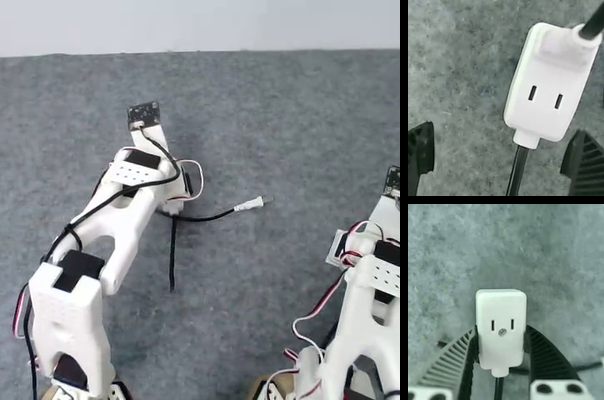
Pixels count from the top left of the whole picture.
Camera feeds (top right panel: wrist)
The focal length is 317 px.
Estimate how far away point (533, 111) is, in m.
0.143
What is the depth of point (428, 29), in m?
0.160
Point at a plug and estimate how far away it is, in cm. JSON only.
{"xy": [561, 44], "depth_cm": 12.3}
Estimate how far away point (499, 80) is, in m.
0.161
